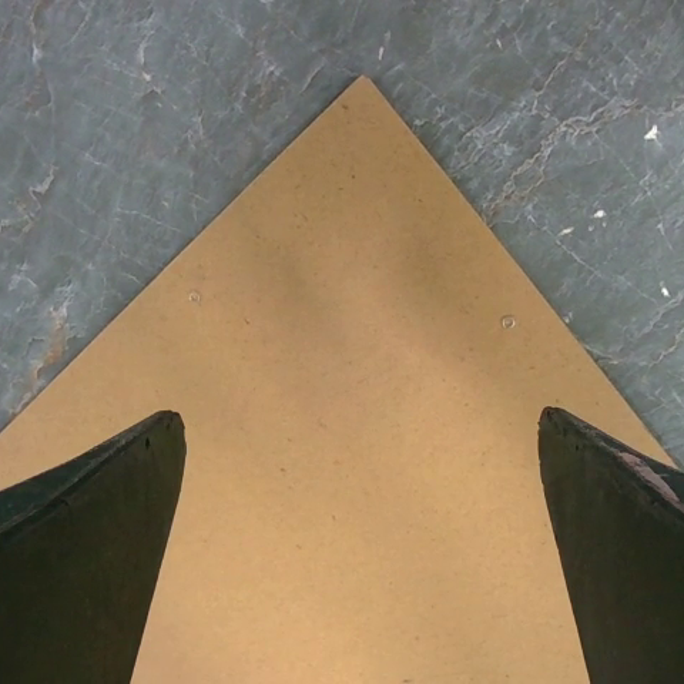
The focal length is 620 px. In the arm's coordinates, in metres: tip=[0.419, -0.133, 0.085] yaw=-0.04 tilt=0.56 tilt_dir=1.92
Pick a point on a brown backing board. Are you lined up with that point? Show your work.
Brown backing board: at (354, 345)
Where the gripper would land: (405, 328)
Offset right in the picture ≈ -0.018 m
Offset up in the picture ≈ -0.008 m
Picture right, in the arm's axes = (cos(yaw), sin(yaw)) = (cos(-0.04), sin(-0.04)) = (0.999, -0.040)
Picture up, in the arm's axes = (-sin(yaw), cos(yaw)) = (0.040, 0.999)
Move = offset right · picture right + offset up · picture up = -0.018 · (0.999, -0.040) + (-0.008) · (0.040, 0.999) = (-0.018, -0.007) m
Target = tip + move = (0.419, -0.133) + (-0.018, -0.007) = (0.401, -0.140) m
Length of the move = √((-0.018)² + (-0.007)²) = 0.019 m
Lined up (within 0.02 m)? 0.019 < 0.02, so yes
